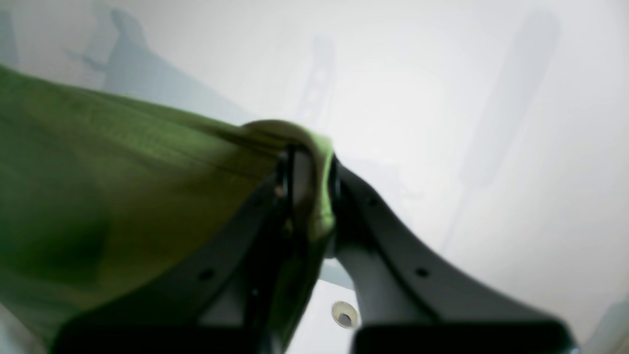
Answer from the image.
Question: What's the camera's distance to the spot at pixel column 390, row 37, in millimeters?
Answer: 531 millimeters.

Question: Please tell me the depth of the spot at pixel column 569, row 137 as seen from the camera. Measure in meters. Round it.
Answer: 0.61 meters.

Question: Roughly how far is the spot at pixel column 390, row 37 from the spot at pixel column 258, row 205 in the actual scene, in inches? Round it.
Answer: 22 inches.

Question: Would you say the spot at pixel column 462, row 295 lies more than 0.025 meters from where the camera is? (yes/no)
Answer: Yes.

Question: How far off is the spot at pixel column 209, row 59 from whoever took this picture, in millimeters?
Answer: 536 millimeters.

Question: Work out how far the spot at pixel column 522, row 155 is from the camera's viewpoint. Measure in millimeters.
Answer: 620 millimeters.

